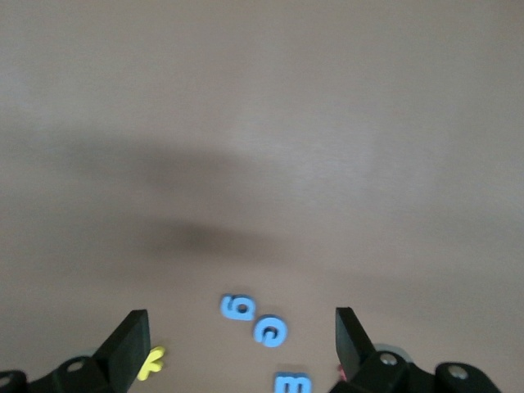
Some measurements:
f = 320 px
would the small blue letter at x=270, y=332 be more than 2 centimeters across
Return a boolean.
True
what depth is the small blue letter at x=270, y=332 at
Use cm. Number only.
31.9
